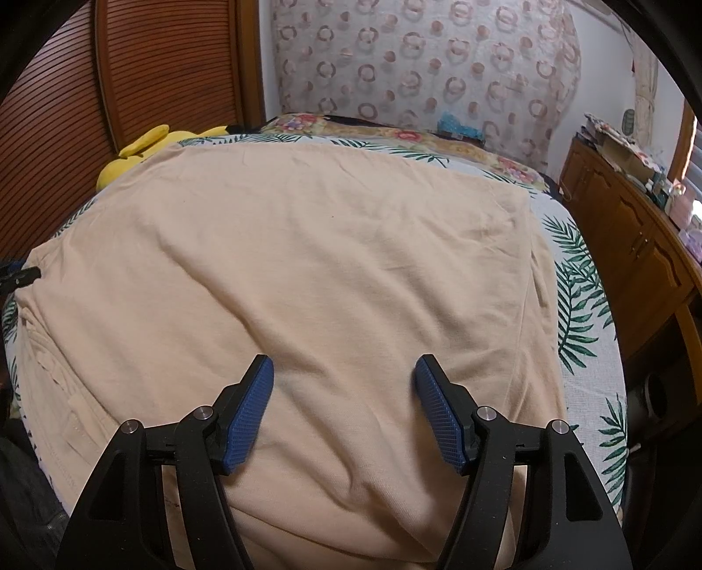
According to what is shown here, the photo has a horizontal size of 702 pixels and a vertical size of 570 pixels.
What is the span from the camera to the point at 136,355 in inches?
4.67

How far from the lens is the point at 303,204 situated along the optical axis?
0.700 ft

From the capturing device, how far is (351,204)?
0.212 m

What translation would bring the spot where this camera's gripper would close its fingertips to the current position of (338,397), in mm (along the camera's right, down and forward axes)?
(-4, 9, -19)

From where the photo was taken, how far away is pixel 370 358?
0.123m

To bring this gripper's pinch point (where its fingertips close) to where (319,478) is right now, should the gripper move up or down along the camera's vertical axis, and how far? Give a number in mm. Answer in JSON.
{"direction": "down", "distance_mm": 35}

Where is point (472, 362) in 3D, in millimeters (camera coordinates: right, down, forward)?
(59, 33, 110)

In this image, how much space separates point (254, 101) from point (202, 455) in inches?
91.43

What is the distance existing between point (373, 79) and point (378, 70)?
0.085 m

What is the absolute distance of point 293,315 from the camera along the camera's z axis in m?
0.141

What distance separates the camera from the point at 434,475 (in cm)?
8.2

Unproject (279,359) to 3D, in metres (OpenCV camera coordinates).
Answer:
(-0.030, 0.032, 0.123)

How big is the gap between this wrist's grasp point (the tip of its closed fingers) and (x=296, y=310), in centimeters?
4.0

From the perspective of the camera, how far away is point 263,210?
0.209m

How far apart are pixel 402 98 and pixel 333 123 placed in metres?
0.776

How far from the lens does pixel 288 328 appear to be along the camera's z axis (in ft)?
0.444

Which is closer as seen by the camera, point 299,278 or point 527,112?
point 299,278

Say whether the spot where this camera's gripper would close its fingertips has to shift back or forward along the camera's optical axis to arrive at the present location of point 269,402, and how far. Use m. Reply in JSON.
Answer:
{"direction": "back", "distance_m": 0.022}

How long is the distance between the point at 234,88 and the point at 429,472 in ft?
4.831

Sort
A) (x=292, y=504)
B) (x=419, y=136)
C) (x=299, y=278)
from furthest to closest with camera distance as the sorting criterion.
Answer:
(x=419, y=136), (x=299, y=278), (x=292, y=504)

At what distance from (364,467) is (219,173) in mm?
305

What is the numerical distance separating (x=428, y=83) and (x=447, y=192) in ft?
6.050

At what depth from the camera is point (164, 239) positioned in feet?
0.619

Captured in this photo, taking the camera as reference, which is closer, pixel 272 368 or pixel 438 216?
pixel 272 368

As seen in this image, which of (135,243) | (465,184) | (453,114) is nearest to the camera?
(135,243)

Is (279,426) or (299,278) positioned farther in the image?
(299,278)

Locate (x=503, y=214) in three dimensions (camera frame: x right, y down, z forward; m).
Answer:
(0.130, -0.062, 0.186)
